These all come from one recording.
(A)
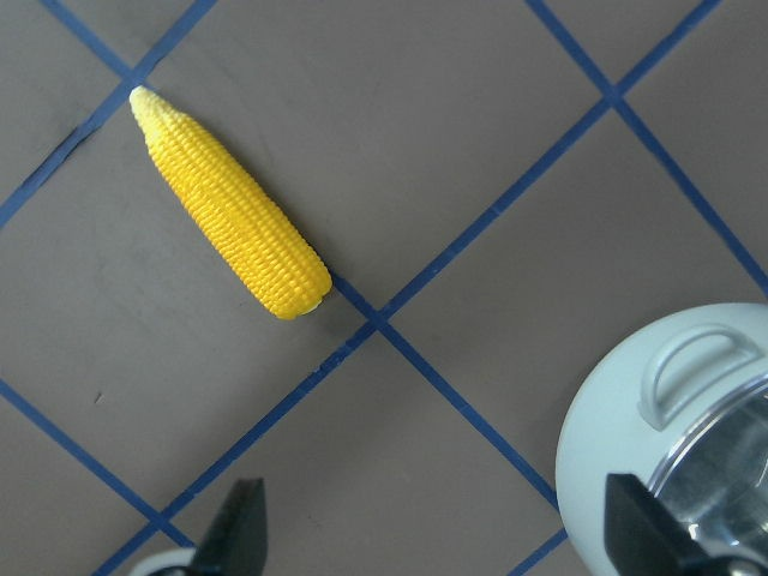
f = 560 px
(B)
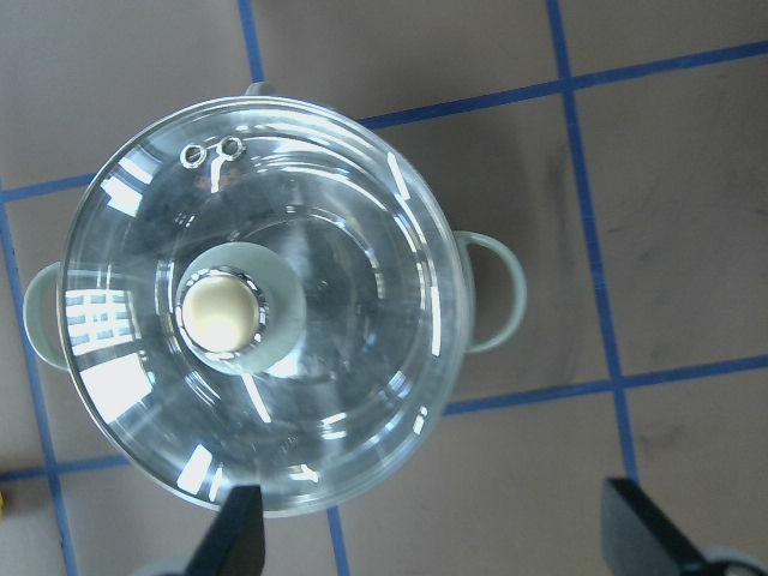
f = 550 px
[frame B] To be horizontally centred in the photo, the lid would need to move right.
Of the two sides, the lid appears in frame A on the right.
